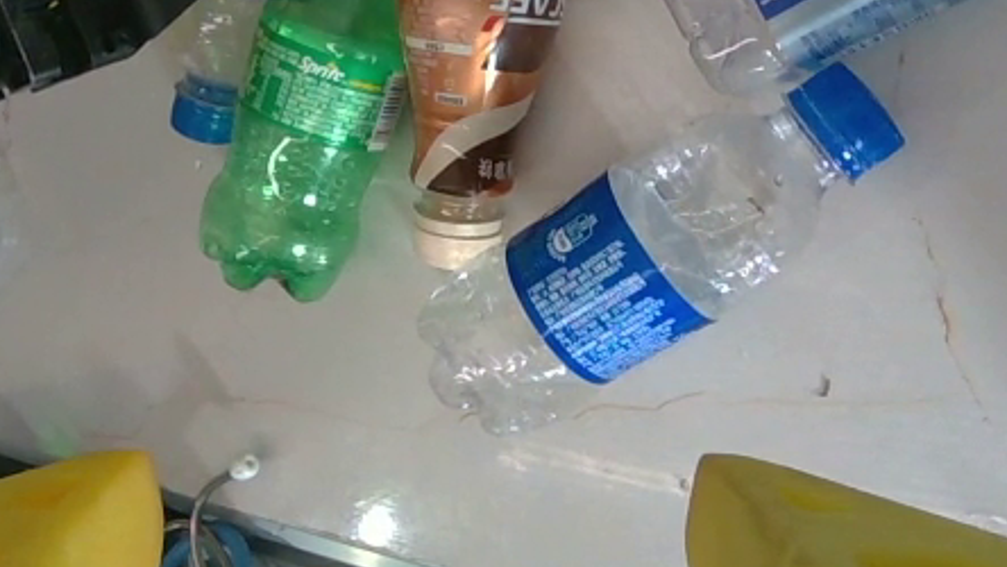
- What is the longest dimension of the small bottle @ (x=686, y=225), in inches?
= 6.1
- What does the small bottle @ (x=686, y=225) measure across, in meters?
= 0.051
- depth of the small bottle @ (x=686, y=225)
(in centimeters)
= 24.7
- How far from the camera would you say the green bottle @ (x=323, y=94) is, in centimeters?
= 31.4
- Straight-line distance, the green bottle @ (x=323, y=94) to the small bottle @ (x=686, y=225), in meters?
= 0.134
